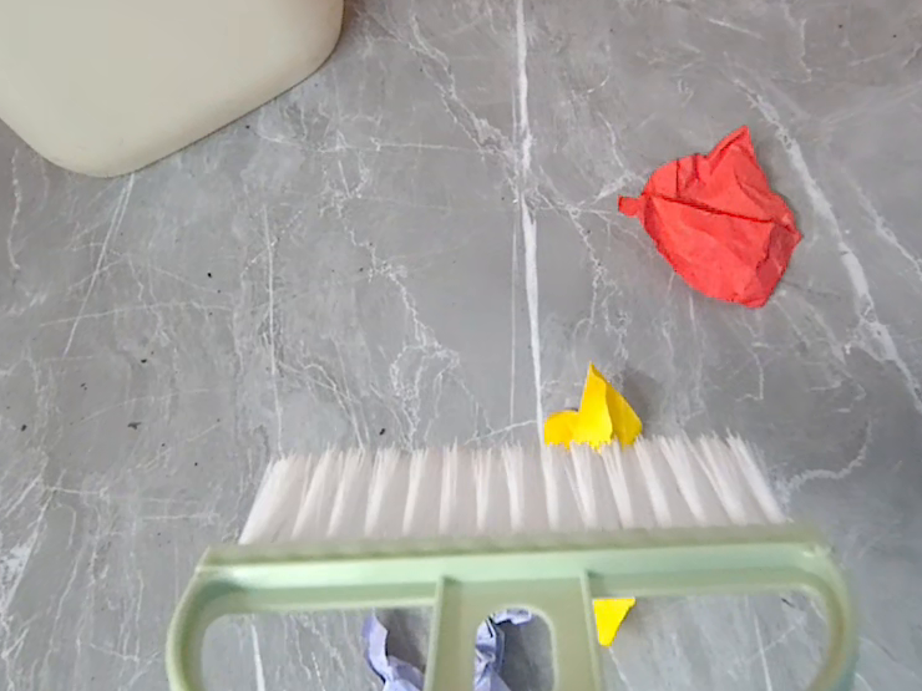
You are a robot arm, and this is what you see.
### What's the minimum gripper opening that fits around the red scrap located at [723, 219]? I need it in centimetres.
5.5 centimetres

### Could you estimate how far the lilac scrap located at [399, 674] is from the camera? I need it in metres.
0.278 metres

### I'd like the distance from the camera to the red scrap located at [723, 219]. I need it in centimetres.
32.8 centimetres

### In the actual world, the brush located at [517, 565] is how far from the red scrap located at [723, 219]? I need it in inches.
9.2 inches

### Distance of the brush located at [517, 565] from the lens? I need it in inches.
4.6 inches

